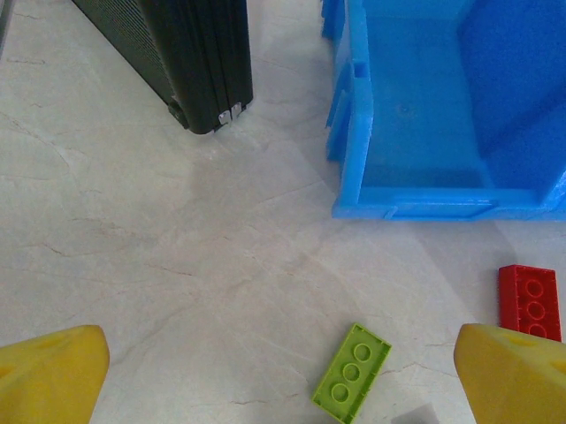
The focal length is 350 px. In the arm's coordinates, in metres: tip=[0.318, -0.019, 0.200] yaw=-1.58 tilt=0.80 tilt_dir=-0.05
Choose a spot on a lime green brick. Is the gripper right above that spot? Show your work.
Lime green brick: pixel (352, 374)
Where the gripper would land: (271, 341)
Offset right in the image ≈ 0.059 m
Offset up in the image ≈ -0.023 m
Image right, in the arm's axes = (cos(yaw), sin(yaw)) = (cos(-1.58), sin(-1.58)) = (-0.009, -1.000)
Image up, in the arm's axes = (-sin(yaw), cos(yaw)) = (1.000, -0.009)
Move = offset right × image right + offset up × image up = 0.059 × (-0.009, -1.000) + (-0.023) × (1.000, -0.009) = (-0.024, -0.059) m
Target = tip + move = (0.318, -0.019) + (-0.024, -0.059) = (0.294, -0.078) m
Distance to move = √((-0.024)² + (-0.059)²) = 0.064 m
Lined up (within 0.02 m)? 0.064 ≥ 0.02, so no
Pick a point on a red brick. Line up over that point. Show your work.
Red brick: pixel (529, 302)
Where the gripper would land: (271, 341)
Offset right in the image ≈ 0.192 m
Offset up in the image ≈ 0.025 m
Image right, in the arm's axes = (cos(yaw), sin(yaw)) = (cos(-1.58), sin(-1.58)) = (-0.009, -1.000)
Image up, in the arm's axes = (-sin(yaw), cos(yaw)) = (1.000, -0.009)
Move = offset right × image right + offset up × image up = 0.192 × (-0.009, -1.000) + 0.025 × (1.000, -0.009) = (0.023, -0.192) m
Target = tip + move = (0.318, -0.019) + (0.023, -0.192) = (0.341, -0.211) m
Distance to move = √(0.023² + (-0.192)²) = 0.193 m
Lined up to begin with (within 0.02 m)? 0.193 ≥ 0.02, so no
